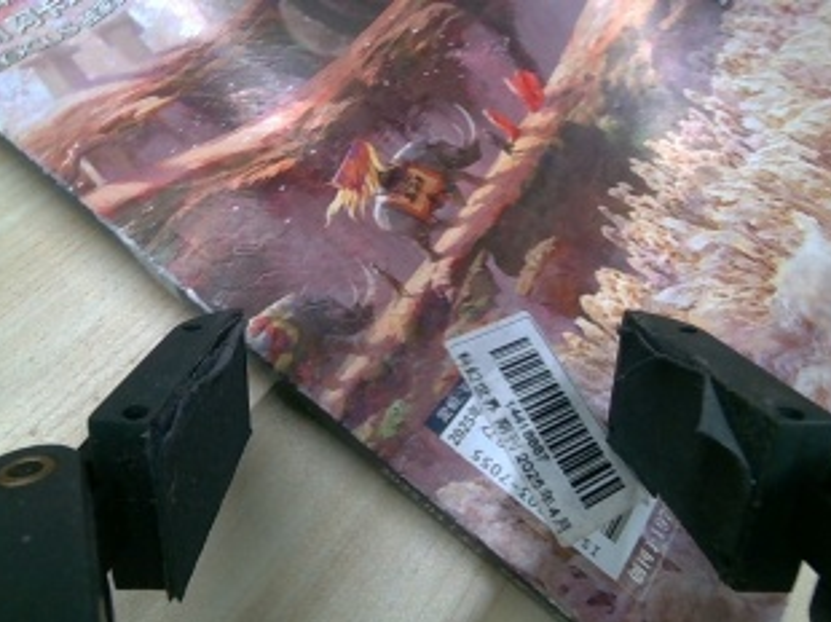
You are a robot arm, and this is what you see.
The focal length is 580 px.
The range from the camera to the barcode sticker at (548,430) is 103 millimeters.
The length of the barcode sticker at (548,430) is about 40 millimeters.
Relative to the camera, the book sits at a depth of 127 millimeters.
